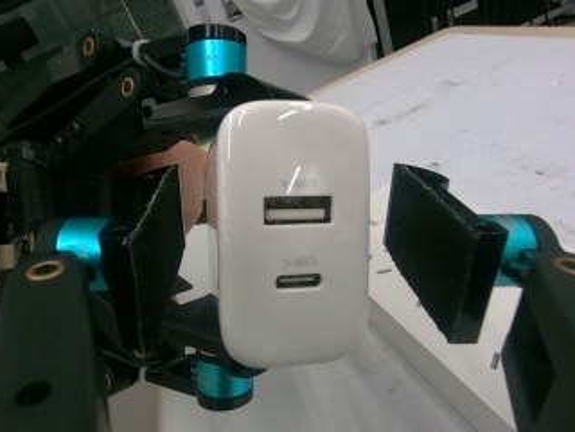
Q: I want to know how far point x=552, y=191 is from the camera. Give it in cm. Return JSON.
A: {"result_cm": 27.1}
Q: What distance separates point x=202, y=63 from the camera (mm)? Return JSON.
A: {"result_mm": 80}
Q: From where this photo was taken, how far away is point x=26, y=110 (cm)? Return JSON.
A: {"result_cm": 11.1}
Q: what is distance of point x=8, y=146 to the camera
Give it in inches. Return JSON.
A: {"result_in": 4.6}
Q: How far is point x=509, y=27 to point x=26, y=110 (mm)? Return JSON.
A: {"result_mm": 622}
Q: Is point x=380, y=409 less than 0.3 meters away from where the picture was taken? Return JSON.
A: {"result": true}
